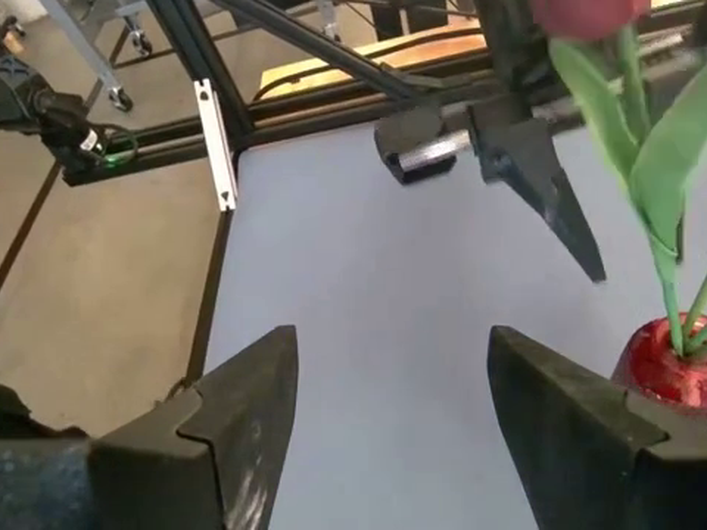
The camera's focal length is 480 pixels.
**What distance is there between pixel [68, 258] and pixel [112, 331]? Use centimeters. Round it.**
54 cm.

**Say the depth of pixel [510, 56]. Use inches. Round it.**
8 in.

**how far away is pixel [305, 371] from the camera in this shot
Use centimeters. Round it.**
42 cm.

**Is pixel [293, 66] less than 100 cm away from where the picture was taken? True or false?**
True.

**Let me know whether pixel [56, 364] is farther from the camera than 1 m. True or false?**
True.

